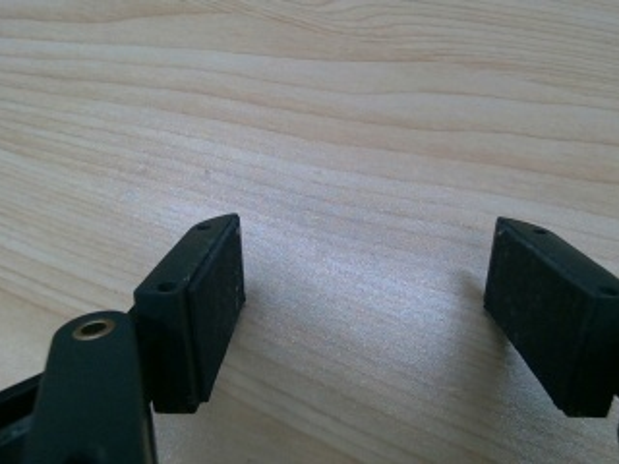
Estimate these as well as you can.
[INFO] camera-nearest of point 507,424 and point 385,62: Point 507,424
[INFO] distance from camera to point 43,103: 14.2cm
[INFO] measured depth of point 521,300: 7.6cm
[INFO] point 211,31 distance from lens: 15.7cm
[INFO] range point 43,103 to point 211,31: 6.2cm
